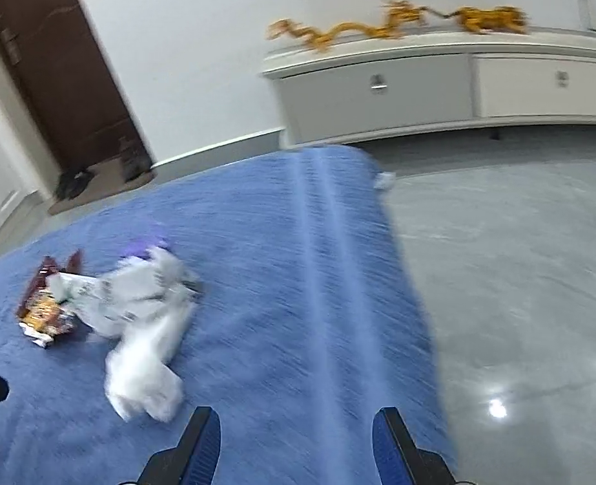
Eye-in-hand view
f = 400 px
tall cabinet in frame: no
estimated depth of the low TV cabinet at (483, 86) (metres): 1.10
